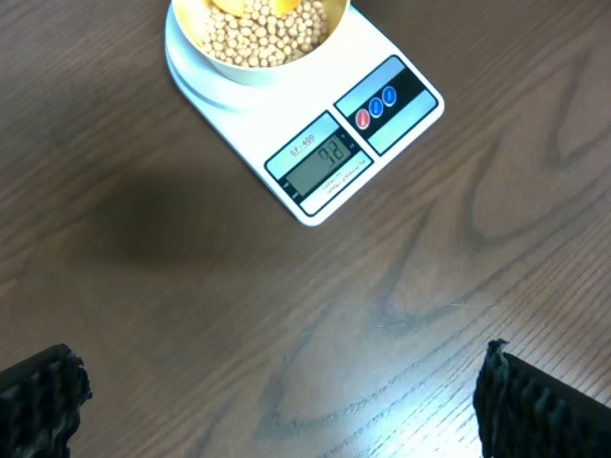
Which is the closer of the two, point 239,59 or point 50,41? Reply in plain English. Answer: Closer: point 239,59
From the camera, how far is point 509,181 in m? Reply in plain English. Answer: Looks like 0.341 m.
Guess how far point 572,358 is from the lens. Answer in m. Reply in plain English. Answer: I'd say 0.316 m.
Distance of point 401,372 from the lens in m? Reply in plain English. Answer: Looks like 0.309 m.
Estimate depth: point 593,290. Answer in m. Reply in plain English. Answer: Approximately 0.326 m.
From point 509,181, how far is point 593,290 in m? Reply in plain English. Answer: 0.104 m
